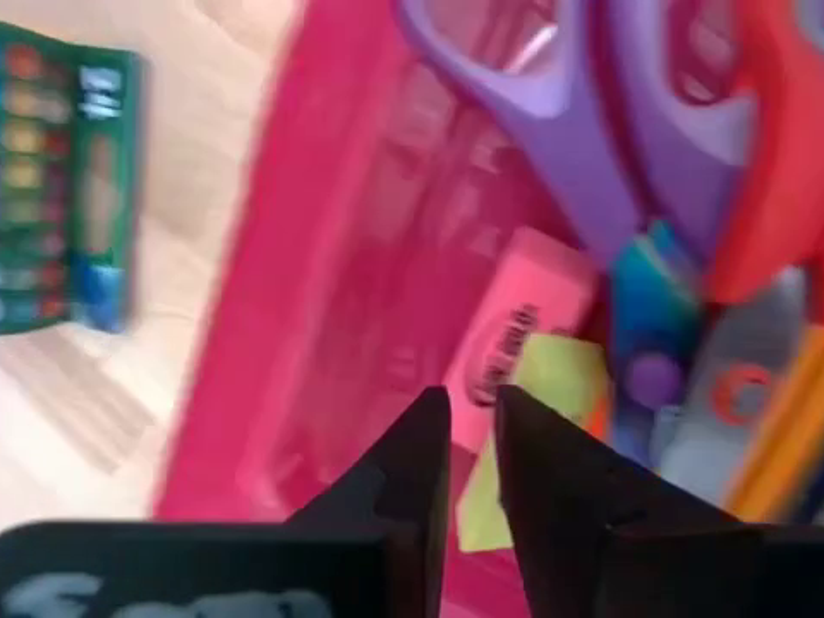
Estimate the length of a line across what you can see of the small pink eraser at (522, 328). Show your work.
Actual span ≈ 4.8 cm
Edges: (465, 446), (564, 244)
Apparent span = √((564 - 465)² + (446 - 244)²) = 225 px
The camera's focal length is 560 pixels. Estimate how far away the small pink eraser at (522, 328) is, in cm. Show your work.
Depth = focal length × actual span / apparent span = 560 × 4.8 / 225 = 11.9 cm
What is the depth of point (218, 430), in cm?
14.6
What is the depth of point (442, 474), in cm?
7.5
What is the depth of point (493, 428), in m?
0.113
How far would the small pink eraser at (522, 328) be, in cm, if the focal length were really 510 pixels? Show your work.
Depth = focal length × actual span / apparent span = 510 × 4.8 / 225 = 10.9 cm
